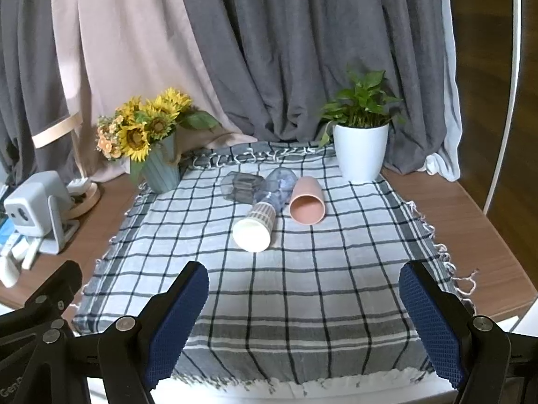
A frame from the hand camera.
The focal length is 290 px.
In image terms, the vertical direction the pink cup must move to reach the checked cloth seen at (313, 308) is down.
the on-screen vertical direction for getting the checked cloth seen at (313, 308) to the white plant pot seen at (360, 149) is up
Relative to the checked cloth seen at (313, 308), the white plant pot seen at (360, 149) in camera depth is farther.
To reach the horizontal middle of the picture, the white plant pot seen at (360, 149) must slide left.
